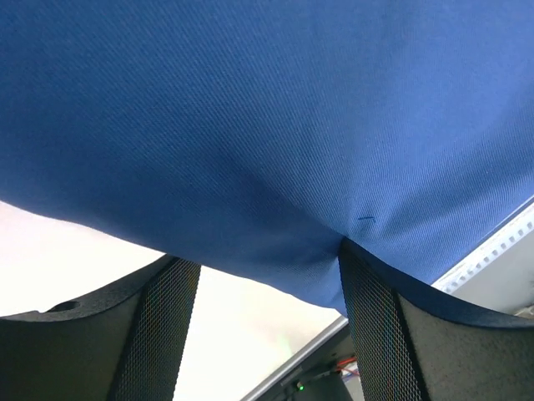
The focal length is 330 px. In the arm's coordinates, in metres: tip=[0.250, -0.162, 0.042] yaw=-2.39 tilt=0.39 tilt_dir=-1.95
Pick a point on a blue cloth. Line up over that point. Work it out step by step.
Blue cloth: pixel (230, 137)
Where the gripper would land: (270, 247)
Gap right in the image ≈ -0.014 m
Gap up in the image ≈ 0.060 m
Image right, in the arm's axes = (cos(yaw), sin(yaw)) = (cos(-2.39), sin(-2.39)) = (-0.731, -0.683)
Image up, in the arm's axes = (-sin(yaw), cos(yaw)) = (0.683, -0.731)
Move = gap right × image right + gap up × image up = -0.014 × (-0.731, -0.683) + 0.060 × (0.683, -0.731) = (0.051, -0.034) m
New position = tip + move = (0.250, -0.162) + (0.051, -0.034) = (0.301, -0.196) m
Distance to move = √(0.051² + (-0.034)²) = 0.061 m
Lined up to begin with (within 0.02 m)? 0.061 ≥ 0.02, so no
